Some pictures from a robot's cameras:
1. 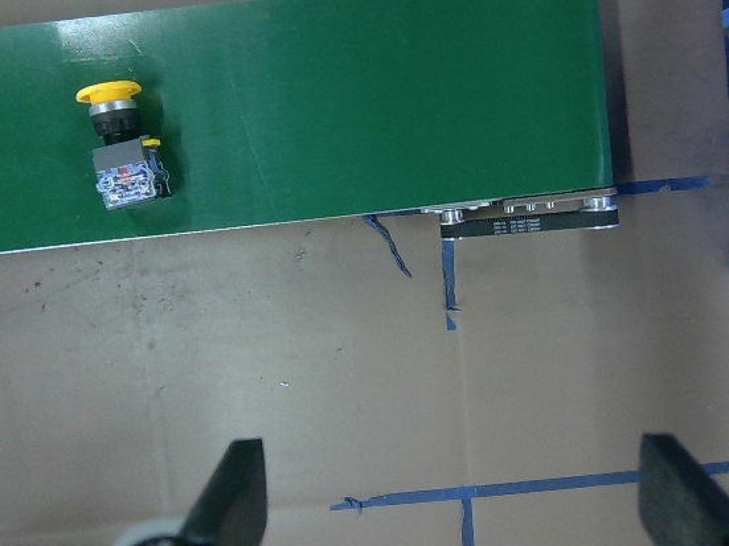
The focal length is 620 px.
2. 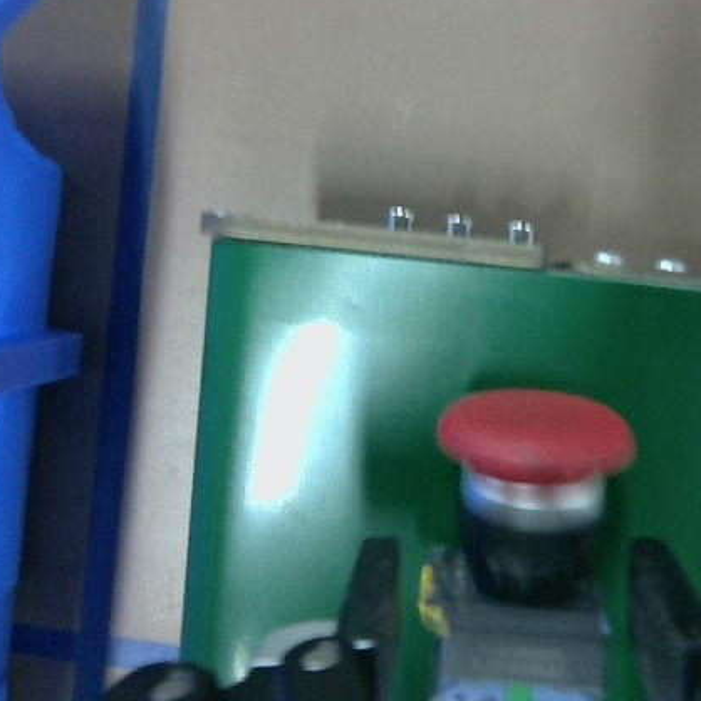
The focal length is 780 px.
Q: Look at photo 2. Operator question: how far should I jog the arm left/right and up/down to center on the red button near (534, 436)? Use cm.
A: 0.2 to the right, then 3.0 up
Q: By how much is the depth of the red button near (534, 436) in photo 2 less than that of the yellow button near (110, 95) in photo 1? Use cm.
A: 23.8
